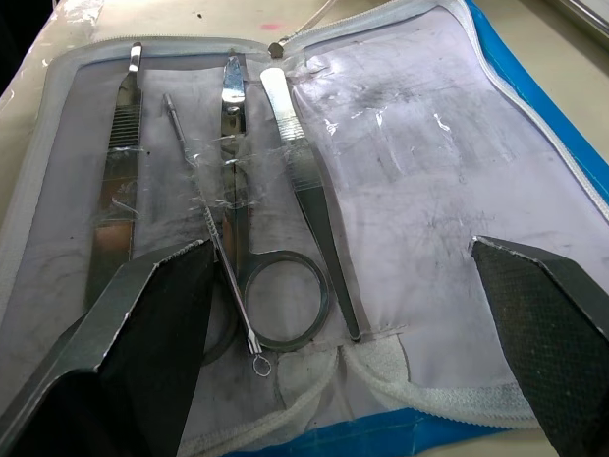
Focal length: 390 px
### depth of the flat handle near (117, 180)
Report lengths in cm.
12.6 cm from the camera.

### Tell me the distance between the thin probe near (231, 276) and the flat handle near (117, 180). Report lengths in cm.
Around 5.6 cm.

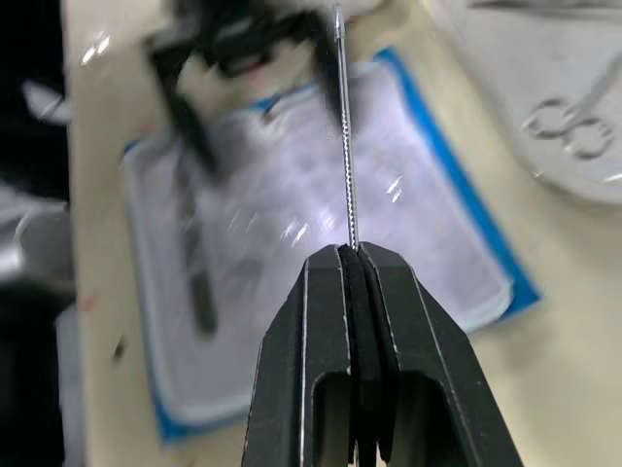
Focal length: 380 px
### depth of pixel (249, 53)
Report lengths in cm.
21.2 cm from the camera.

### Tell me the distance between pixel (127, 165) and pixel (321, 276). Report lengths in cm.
Around 20.9 cm.

